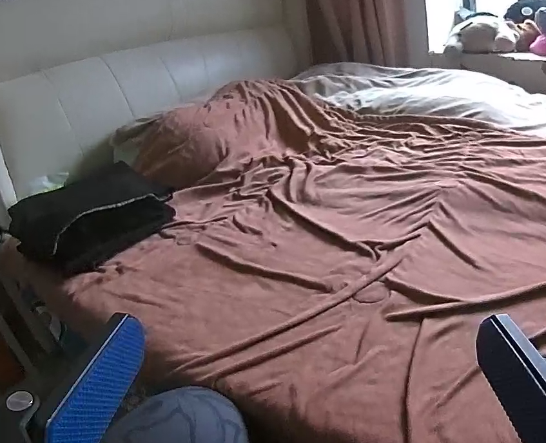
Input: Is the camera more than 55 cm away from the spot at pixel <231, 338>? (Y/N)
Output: N
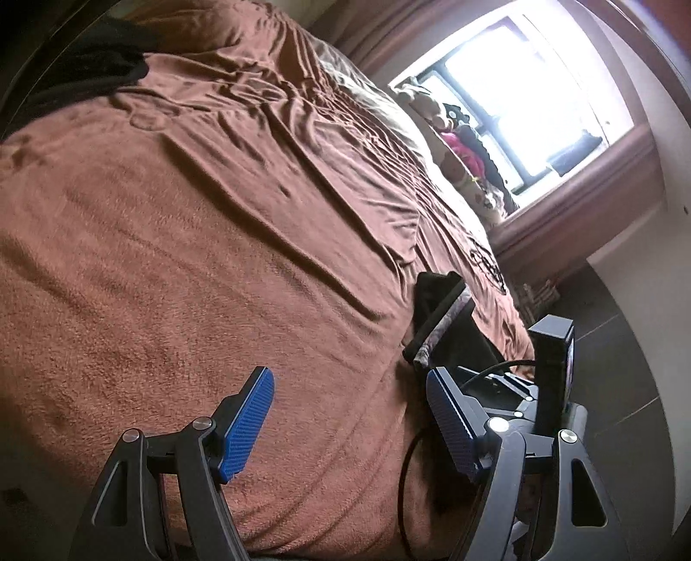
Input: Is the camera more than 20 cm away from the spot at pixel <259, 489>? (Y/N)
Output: N
